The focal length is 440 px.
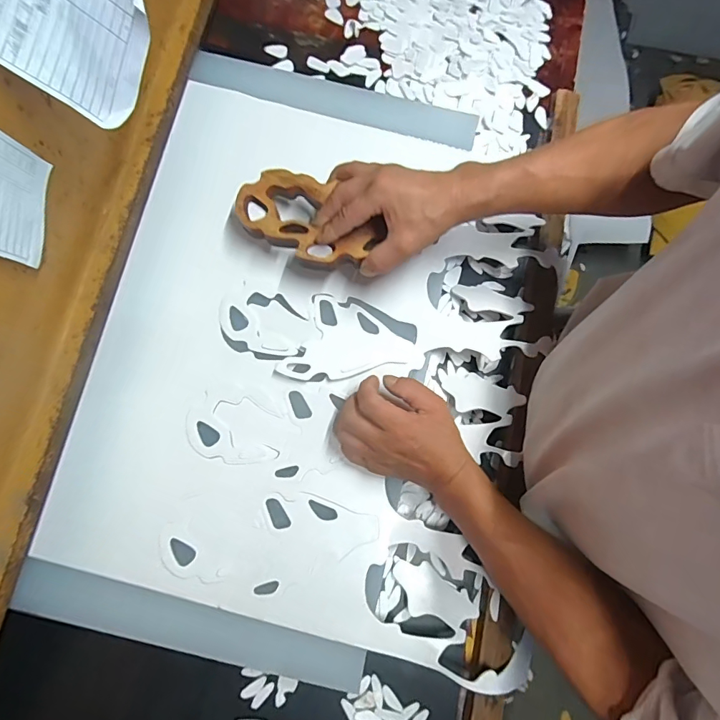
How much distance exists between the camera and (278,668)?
449mm

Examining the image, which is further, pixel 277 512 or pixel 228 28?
pixel 228 28

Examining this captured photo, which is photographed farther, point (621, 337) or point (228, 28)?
point (228, 28)

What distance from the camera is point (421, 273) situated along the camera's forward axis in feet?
1.76

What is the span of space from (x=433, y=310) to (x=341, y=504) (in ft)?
0.81

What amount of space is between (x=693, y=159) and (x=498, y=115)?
1.162ft

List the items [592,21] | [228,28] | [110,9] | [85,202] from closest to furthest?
1. [110,9]
2. [85,202]
3. [228,28]
4. [592,21]

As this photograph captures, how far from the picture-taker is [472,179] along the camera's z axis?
1.394ft

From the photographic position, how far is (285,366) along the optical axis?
49.7cm

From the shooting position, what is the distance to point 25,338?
15.48 inches

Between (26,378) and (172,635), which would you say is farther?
(172,635)

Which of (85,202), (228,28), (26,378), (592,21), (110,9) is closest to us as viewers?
(110,9)

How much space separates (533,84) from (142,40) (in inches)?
21.79

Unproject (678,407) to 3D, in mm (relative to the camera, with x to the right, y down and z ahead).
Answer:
(179, 27, 248)

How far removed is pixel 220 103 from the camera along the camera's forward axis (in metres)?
0.60

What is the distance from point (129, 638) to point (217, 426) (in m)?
0.23

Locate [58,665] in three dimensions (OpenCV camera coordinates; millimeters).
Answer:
(-300, 304, 438)

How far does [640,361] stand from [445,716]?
1.420 feet

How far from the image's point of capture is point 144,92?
504 millimetres

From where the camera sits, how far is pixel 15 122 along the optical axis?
0.35 meters

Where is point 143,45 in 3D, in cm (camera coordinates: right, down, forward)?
(-14.4, -20.9, 29.3)

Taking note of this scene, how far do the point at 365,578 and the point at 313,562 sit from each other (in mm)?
58

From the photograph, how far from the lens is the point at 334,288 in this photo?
1.739 feet
